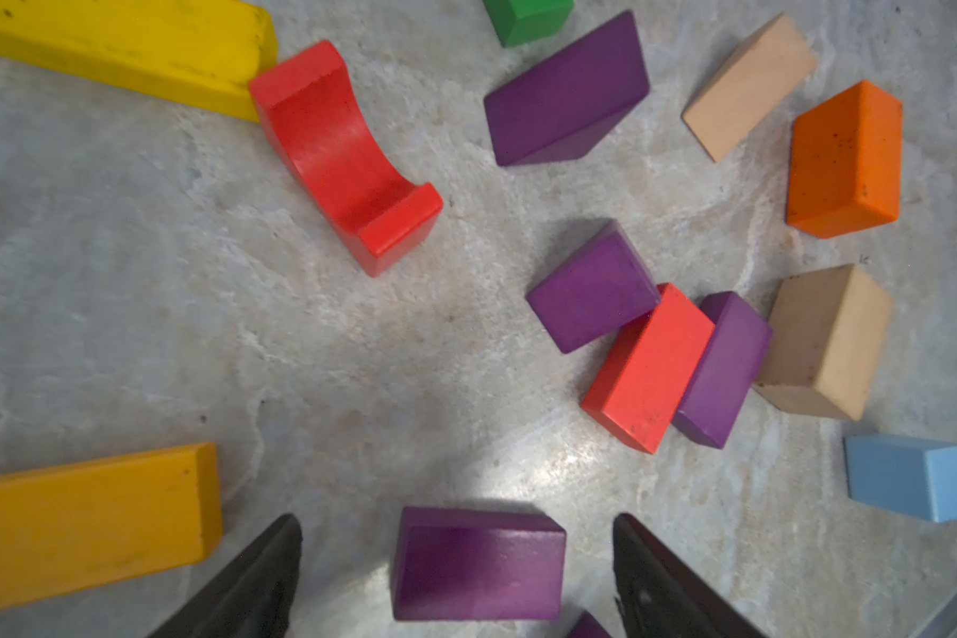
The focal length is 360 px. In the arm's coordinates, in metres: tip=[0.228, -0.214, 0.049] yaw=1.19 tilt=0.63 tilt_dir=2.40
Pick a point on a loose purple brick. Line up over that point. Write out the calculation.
Loose purple brick: at (480, 563)
Spot straight below the gripper: (433, 482)
Gap right in the picture ≈ 0.013 m
Gap up in the picture ≈ -0.021 m
Picture right, in the arm's axes = (cos(yaw), sin(yaw)) = (cos(1.19), sin(1.19)) = (0.372, 0.928)
Picture up, in the arm's axes = (-sin(yaw), cos(yaw)) = (-0.928, 0.372)
Move = gap right · picture right + gap up · picture up = 0.013 · (0.372, 0.928) + (-0.021) · (-0.928, 0.372) = (0.024, 0.004) m
Target = tip + move = (0.228, -0.214) + (0.024, 0.004) = (0.252, -0.210) m
Distance to move = √(0.024² + 0.004²) = 0.024 m
Lined up to begin with (within 0.02 m)? 0.024 ≥ 0.02, so no
